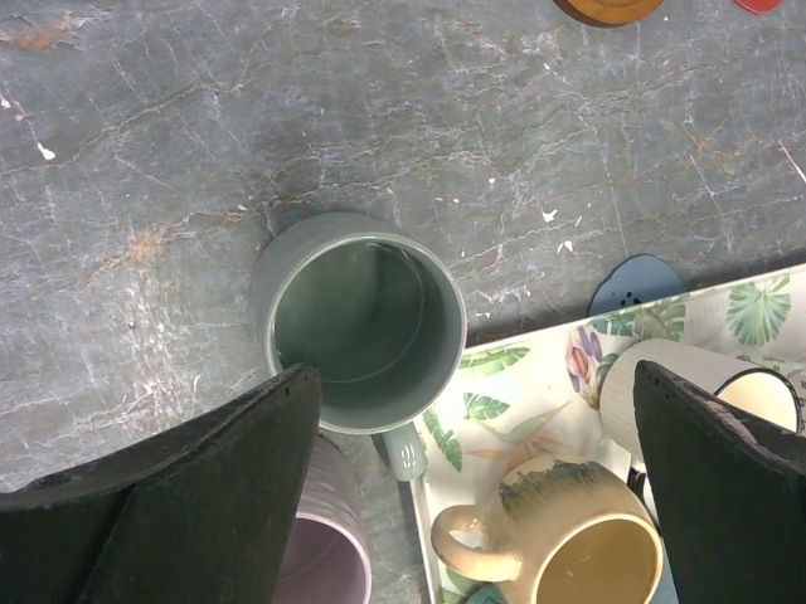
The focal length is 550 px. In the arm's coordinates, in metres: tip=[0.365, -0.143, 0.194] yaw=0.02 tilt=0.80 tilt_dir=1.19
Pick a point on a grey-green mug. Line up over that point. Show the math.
Grey-green mug: pixel (355, 296)
Where the gripper would land: (358, 290)
Gap right in the picture ≈ -0.002 m
Gap up in the picture ≈ -0.003 m
Picture right, in the arm's axes = (cos(yaw), sin(yaw)) = (cos(0.02), sin(0.02)) = (1.000, 0.020)
Picture up, in the arm's axes = (-sin(yaw), cos(yaw)) = (-0.020, 1.000)
Move = gap right × picture right + gap up × picture up = -0.002 × (1.000, 0.020) + (-0.003) × (-0.020, 1.000) = (-0.002, -0.003) m
Target = tip + move = (0.365, -0.143) + (-0.002, -0.003) = (0.363, -0.146) m
Length of the move = √((-0.002)² + (-0.003)²) = 0.004 m
Lined up before moving (within 0.02 m)? 0.004 < 0.02, so yes
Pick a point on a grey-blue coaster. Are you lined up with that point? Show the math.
Grey-blue coaster: pixel (644, 279)
Where the gripper would land: (358, 290)
Gap right in the picture ≈ 0.203 m
Gap up in the picture ≈ -0.003 m
Picture right, in the arm's axes = (cos(yaw), sin(yaw)) = (cos(0.02), sin(0.02)) = (1.000, 0.020)
Picture up, in the arm's axes = (-sin(yaw), cos(yaw)) = (-0.020, 1.000)
Move = gap right × picture right + gap up × picture up = 0.203 × (1.000, 0.020) + (-0.003) × (-0.020, 1.000) = (0.203, 0.001) m
Target = tip + move = (0.365, -0.143) + (0.203, 0.001) = (0.568, -0.142) m
Length of the move = √(0.203² + 0.001²) = 0.203 m
Lined up (within 0.02 m)? 0.203 ≥ 0.02, so no
